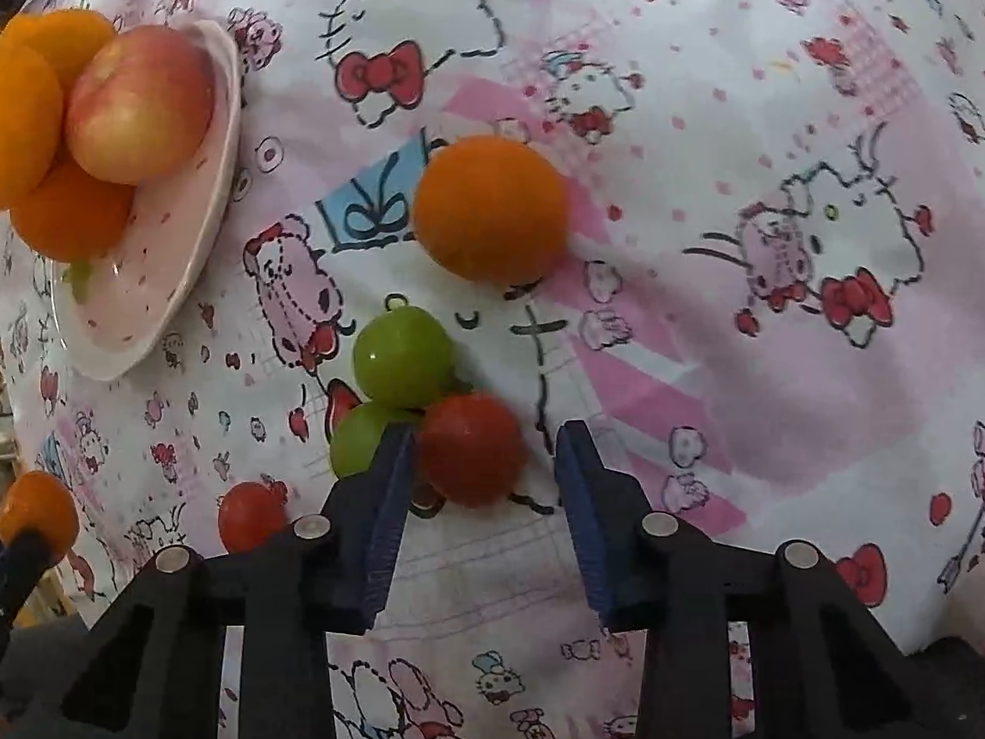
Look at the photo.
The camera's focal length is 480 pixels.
Q: The apple at x=142, y=102 or the pink cartoon-print cloth at x=815, y=50: which one is nearer the camera?
A: the pink cartoon-print cloth
Q: Looking at this photo, what's the depth of the green lime at x=402, y=353?
A: 137 mm
Q: What gripper opening do I need for the green lime at x=402, y=353?
A: 31 mm
Q: Distance between the green lime at x=402, y=353 and the apple at x=142, y=102 please
A: 162 mm
